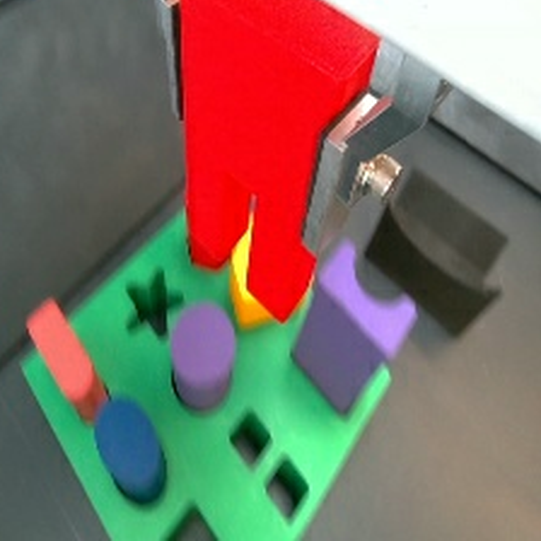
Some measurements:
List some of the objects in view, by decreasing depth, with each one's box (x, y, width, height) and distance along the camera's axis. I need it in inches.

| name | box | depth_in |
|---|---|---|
| black curved block | [365, 171, 142, 162] | 17.9 |
| yellow block | [229, 225, 44, 103] | 12.6 |
| green board | [24, 215, 365, 326] | 11.7 |
| purple block | [171, 304, 66, 107] | 11.3 |
| purple block | [292, 242, 123, 171] | 10.2 |
| blue cylinder | [94, 399, 73, 103] | 9.9 |

